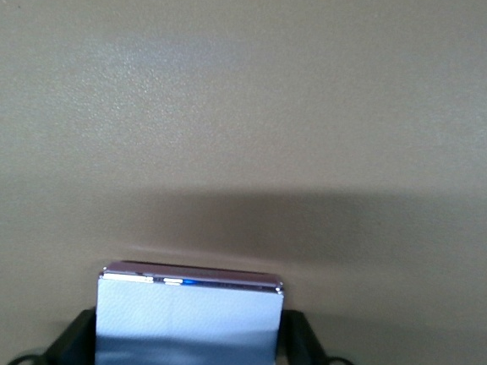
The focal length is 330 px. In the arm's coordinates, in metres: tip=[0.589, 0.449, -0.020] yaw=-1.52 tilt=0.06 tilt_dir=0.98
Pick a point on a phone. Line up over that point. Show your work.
Phone: at (189, 335)
Going straight down, the gripper lands at: (197, 320)
Offset right in the picture ≈ 0.000 m
Offset up in the picture ≈ 0.007 m (measured in the arm's xy plane; from this camera angle, the point appears below the landing spot)
Picture right, in the arm's axes = (cos(yaw), sin(yaw)) = (cos(-1.52), sin(-1.52)) = (0.051, -0.999)
Picture up, in the arm's axes = (-sin(yaw), cos(yaw)) = (0.999, 0.051)
Move = offset right * picture right + offset up * picture up = 0.000 * (0.051, -0.999) + 0.007 * (0.999, 0.051) = (0.007, 0.000) m
Goal = tip + move = (0.589, 0.449) + (0.007, 0.000) = (0.596, 0.449) m
Distance to move = sqrt(0.007^2 + 0.000^2) = 0.007 m
Lined up before the move (within 0.02 m)? 0.007 < 0.02, so yes
